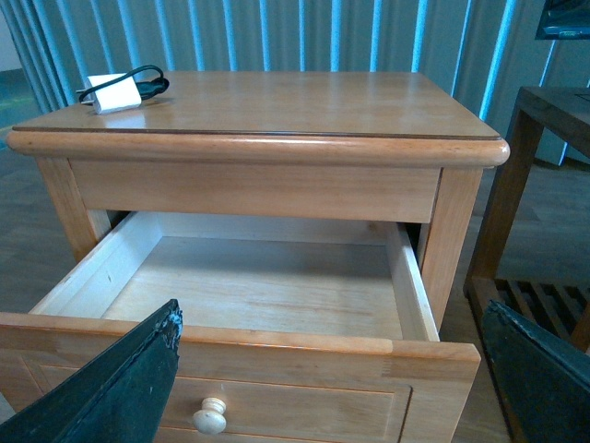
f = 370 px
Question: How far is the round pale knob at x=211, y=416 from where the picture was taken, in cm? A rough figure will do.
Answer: About 26 cm from the camera.

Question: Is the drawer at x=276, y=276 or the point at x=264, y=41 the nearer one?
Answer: The drawer at x=276, y=276, it seems.

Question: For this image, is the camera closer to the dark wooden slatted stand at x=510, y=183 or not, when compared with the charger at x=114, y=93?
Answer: No.

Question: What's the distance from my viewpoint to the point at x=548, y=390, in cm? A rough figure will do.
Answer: 8 cm, roughly.

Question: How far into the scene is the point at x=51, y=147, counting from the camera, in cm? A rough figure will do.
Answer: That's 35 cm.

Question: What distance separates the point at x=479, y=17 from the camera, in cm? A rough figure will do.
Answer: It's about 131 cm away.

